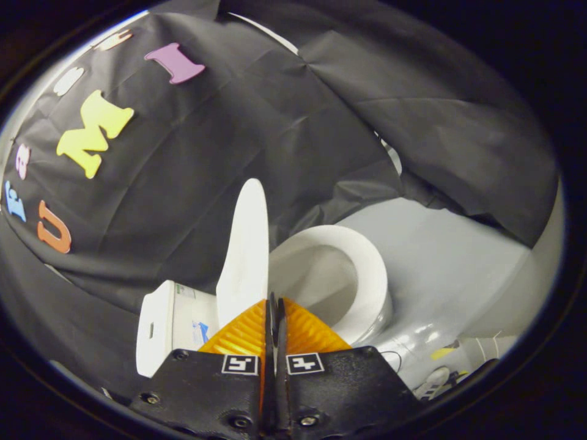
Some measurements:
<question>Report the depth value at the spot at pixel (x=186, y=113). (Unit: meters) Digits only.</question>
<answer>0.625</answer>
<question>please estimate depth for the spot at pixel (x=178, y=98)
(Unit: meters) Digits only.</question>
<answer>0.558</answer>
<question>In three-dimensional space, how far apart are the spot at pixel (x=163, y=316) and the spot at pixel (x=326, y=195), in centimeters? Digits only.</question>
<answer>102.2</answer>
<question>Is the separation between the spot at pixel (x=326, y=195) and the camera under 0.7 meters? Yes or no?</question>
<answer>no</answer>
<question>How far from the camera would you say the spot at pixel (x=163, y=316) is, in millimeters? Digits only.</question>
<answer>359</answer>
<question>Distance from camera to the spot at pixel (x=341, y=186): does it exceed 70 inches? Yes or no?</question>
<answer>no</answer>
